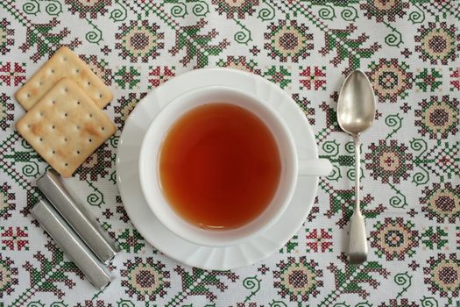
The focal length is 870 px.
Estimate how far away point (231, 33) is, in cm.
64.3
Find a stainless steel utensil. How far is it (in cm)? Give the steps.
Location: (355, 126)
Opposite edges: (357, 70), (357, 263)
Size in pixels = 263 - 70 = 193 px
Actual size ≈ 14.1 cm
Depth = focal length × actual size / size in pixels = 870 × 14.1 / 193 = 63.6 cm
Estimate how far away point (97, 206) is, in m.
0.636
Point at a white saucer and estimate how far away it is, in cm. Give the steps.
Location: (152, 221)
Opposite edges: (176, 77), (248, 265)
Size in pixels = √((248 - 176)² + (265 - 77)²) = 201 px
Actual size ≈ 14.2 cm
Depth = focal length × actual size / size in pixels = 870 × 14.2 / 201 = 61.5 cm
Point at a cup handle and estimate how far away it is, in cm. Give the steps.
Location: (314, 167)
Opposite edges: (299, 167), (331, 167)
Size in pixels = 331 - 299 = 32 px
Actual size ≈ 2.1 cm
Depth = focal length × actual size / size in pixels = 870 × 2.1 / 32 = 57.1 cm
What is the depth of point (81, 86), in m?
0.637
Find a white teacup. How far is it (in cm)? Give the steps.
Location: (283, 149)
Opposite edges: (139, 163), (330, 168)
Size in pixels = √((330 - 139)² + (168 - 163)²) = 191 px
Actual size ≈ 12.7 cm
Depth = focal length × actual size / size in pixels = 870 × 12.7 / 191 = 57.8 cm
